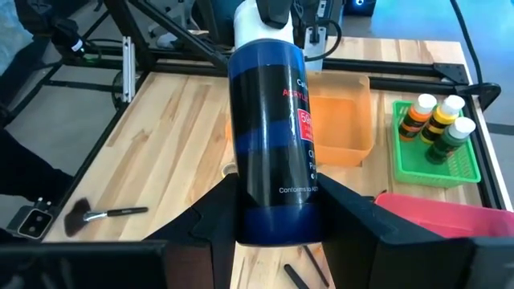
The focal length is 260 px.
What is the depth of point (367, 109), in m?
0.483
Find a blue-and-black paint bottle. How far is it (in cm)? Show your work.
Pixel: (271, 121)
Edge pixels: (269, 28), (280, 245)
Apparent span = √((280 − 269)² + (245 − 28)²) = 217 px
True span ≈ 8.5 cm
Distance = focal length × true span ÷ apparent span = 260 × 8.5 ÷ 217 = 10.2 cm
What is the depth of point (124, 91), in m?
0.640
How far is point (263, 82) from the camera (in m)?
0.099
